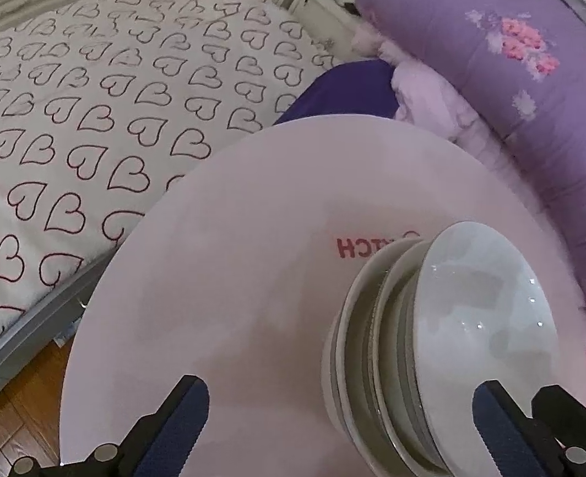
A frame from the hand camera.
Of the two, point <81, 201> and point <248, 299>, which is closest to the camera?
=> Point <248, 299>.
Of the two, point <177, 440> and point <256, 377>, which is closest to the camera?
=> Point <177, 440>.
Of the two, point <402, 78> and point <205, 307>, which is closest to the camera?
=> Point <205, 307>.
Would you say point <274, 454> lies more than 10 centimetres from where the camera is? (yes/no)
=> Yes.
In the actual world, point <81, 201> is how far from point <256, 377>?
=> 58.1 centimetres.
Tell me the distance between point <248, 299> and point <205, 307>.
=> 2.4 centimetres.
